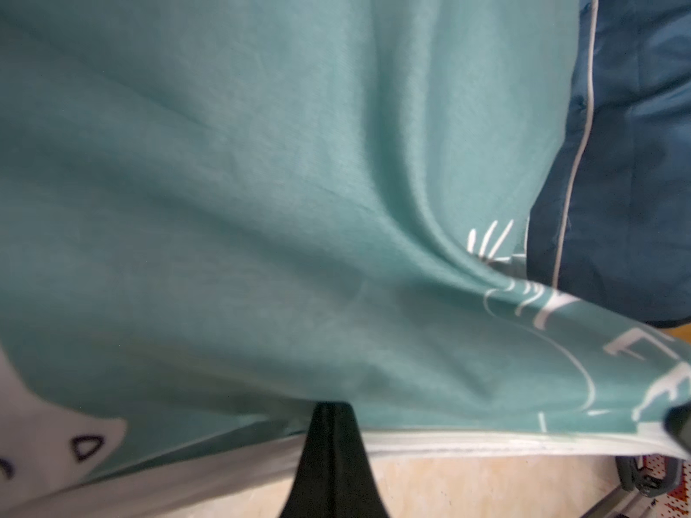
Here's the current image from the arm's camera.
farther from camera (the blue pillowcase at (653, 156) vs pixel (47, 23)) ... the blue pillowcase at (653, 156)
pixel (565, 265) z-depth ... 9.9 in
